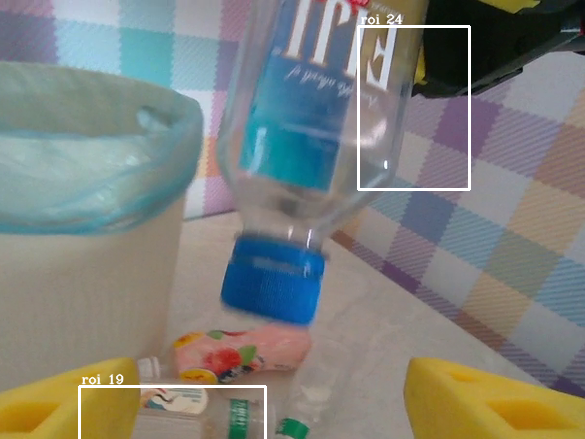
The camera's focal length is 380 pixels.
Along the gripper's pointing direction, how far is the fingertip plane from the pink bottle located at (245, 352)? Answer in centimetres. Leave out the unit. 26.6
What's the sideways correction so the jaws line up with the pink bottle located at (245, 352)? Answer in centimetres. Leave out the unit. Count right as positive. -2.7
